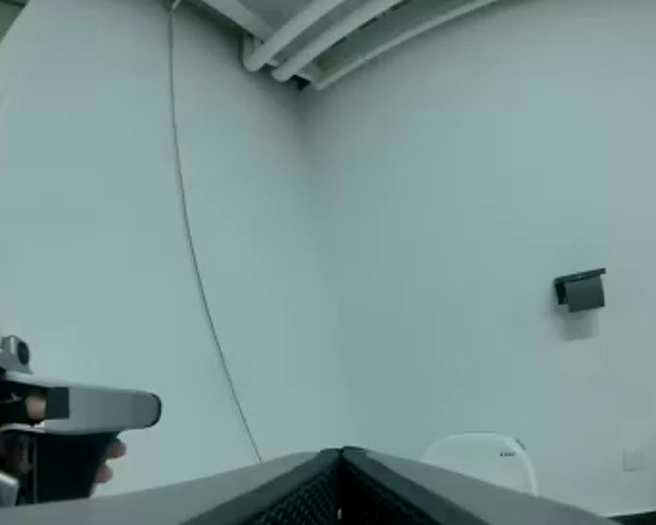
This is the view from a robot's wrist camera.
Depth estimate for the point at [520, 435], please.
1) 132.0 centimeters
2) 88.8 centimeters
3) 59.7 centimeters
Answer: 2
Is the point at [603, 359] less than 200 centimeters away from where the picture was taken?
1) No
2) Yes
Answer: 2
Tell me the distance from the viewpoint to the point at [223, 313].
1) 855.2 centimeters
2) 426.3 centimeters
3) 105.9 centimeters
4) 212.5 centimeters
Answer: 3
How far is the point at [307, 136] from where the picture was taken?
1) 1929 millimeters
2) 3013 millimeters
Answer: 1
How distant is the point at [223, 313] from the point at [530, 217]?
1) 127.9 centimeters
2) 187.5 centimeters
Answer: 1
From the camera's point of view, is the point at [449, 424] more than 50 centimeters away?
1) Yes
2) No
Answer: 1
